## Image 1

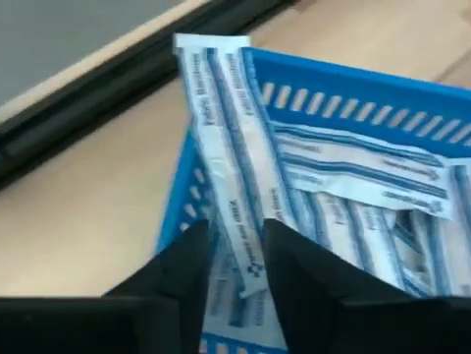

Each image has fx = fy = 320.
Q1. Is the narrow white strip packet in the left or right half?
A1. right

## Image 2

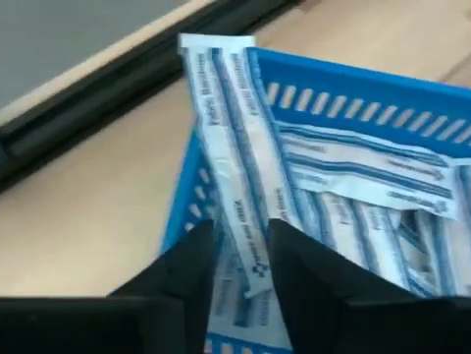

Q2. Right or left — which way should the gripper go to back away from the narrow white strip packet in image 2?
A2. left

